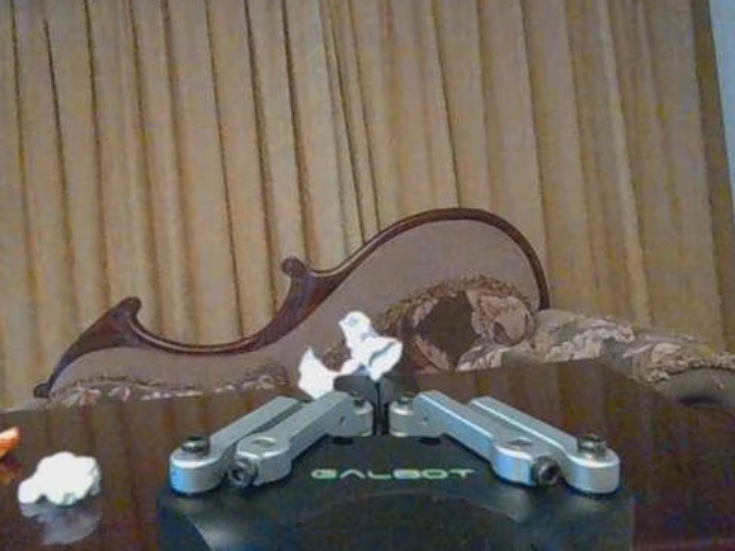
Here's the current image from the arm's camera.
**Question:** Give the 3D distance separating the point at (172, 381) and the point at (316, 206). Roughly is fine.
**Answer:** 94 centimetres

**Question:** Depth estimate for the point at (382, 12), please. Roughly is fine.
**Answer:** 242 centimetres

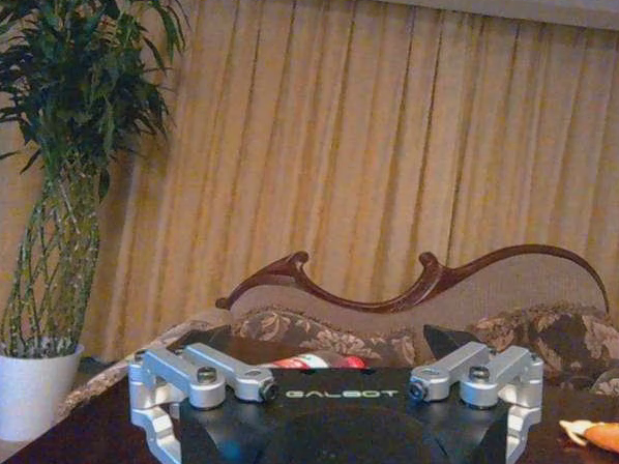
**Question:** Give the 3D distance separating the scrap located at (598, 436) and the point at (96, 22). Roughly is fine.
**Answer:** 188 centimetres

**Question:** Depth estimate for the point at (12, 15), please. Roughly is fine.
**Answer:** 172 centimetres

